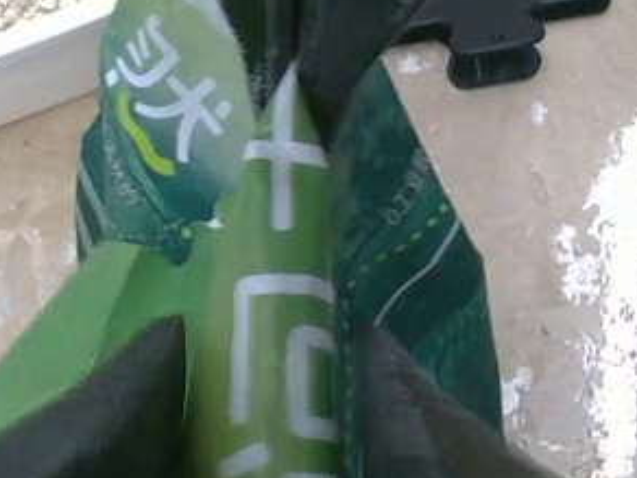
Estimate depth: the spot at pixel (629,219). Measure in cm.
The spot at pixel (629,219) sits about 31.3 centimetres away.

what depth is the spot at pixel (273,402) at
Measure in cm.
I'd say 12.3 centimetres.

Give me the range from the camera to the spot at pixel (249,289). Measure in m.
The spot at pixel (249,289) sits about 0.127 metres away.

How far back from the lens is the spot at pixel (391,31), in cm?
Around 12.1 centimetres.

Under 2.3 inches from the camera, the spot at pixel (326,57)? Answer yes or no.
No.

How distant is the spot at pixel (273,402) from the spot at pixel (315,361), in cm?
Around 0.9 centimetres.

